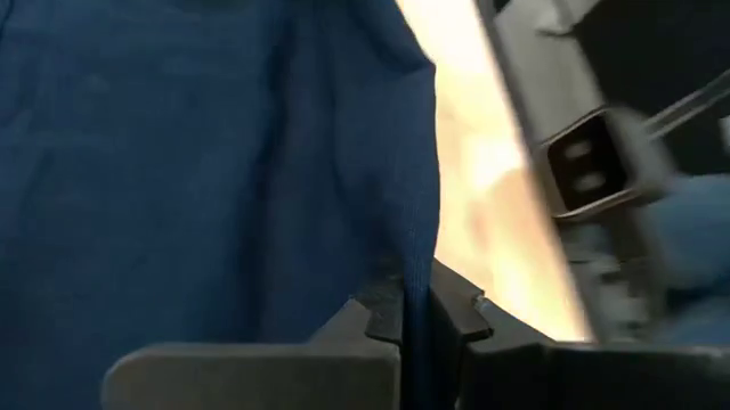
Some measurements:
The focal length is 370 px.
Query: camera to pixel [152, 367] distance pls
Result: ~3.5 cm
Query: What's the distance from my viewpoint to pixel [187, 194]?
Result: ~13.3 cm
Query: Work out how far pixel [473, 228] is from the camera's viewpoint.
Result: ~17.6 cm
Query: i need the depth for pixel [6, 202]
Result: ~11.4 cm
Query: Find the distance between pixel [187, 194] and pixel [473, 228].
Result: ~12.4 cm
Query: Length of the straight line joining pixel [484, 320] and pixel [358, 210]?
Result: ~7.5 cm
